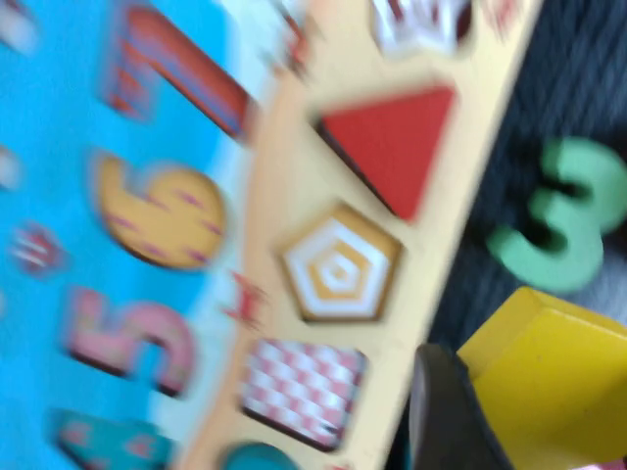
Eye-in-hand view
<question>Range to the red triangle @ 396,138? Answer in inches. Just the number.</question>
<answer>6.0</answer>
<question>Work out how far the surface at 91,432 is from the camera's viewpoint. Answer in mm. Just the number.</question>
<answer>175</answer>
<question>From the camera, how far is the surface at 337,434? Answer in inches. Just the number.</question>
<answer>6.9</answer>
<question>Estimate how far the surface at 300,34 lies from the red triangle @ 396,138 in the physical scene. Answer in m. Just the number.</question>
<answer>0.036</answer>
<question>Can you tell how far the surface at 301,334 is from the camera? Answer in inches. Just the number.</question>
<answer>6.7</answer>
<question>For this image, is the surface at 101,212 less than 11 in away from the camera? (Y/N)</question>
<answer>Y</answer>
